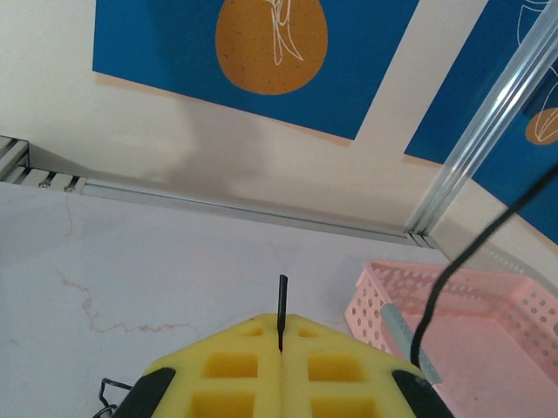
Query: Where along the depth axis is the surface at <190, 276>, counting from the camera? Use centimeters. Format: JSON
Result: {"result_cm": 38.5}
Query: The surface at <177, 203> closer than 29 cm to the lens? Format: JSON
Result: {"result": false}
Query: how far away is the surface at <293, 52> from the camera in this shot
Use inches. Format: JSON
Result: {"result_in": 19.5}
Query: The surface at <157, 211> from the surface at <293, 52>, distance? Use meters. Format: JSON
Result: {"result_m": 0.297}
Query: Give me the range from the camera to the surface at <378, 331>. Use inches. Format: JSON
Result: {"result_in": 13.4}
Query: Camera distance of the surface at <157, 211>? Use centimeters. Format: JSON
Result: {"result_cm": 46.1}
